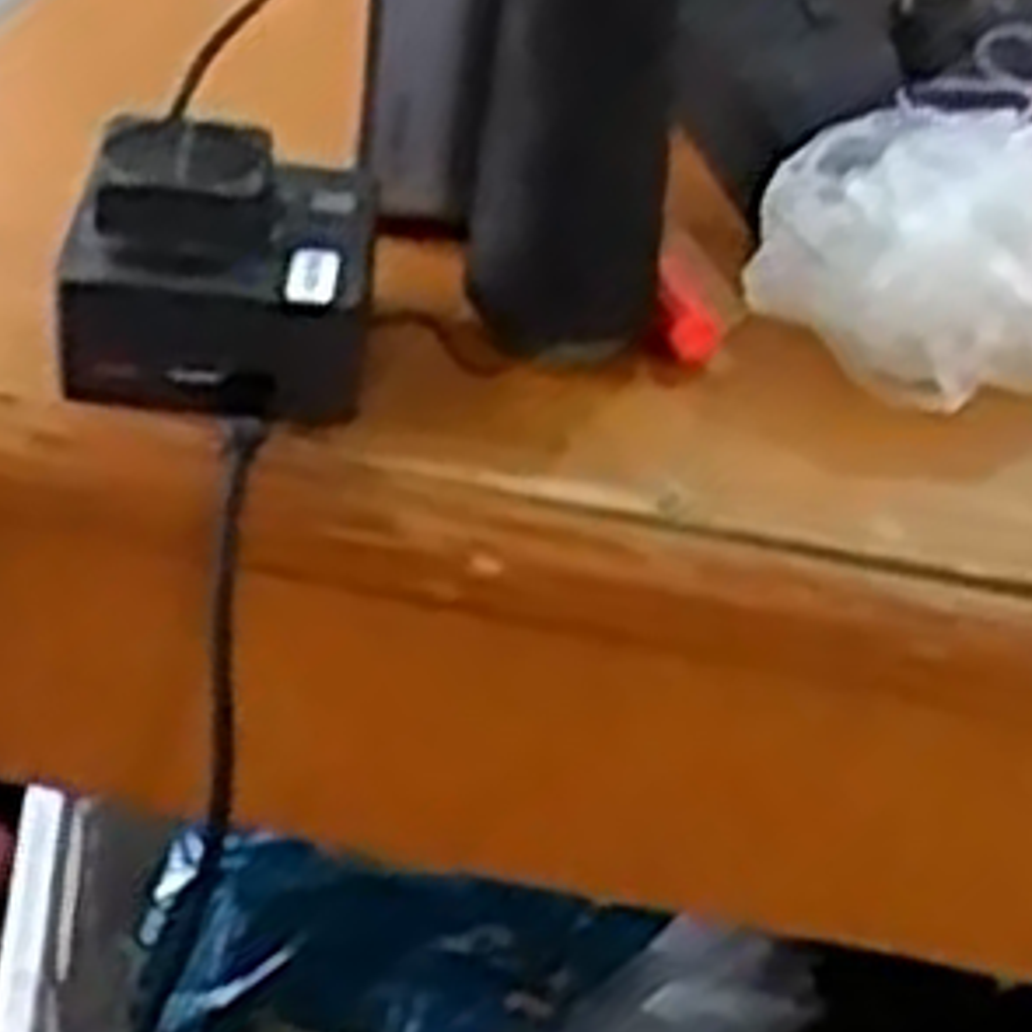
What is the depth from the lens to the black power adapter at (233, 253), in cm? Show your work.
Edge pixels: (54, 271), (371, 271)
Physical span parallel to the image plane ≈ 7.5 cm
Span in pixels = 371 − 54 = 317 px
Focal length ≈ 2480 px
Depth = focal length × physical span / span in pixels = 2480 × 7.5 / 317 = 58.7 cm
